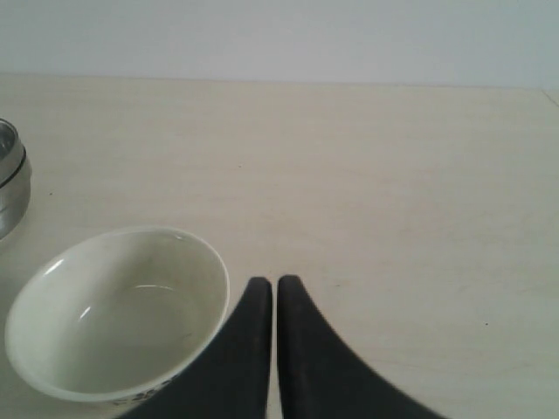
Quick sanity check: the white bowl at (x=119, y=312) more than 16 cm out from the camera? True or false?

True.

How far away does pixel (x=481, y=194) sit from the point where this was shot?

~43.4 cm.

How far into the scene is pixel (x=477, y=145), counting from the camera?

~51.0 cm.

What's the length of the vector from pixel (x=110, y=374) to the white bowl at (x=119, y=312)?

~4.6 cm.

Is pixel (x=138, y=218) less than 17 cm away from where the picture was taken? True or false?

False.

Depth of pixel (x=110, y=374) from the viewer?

~27.4 cm.

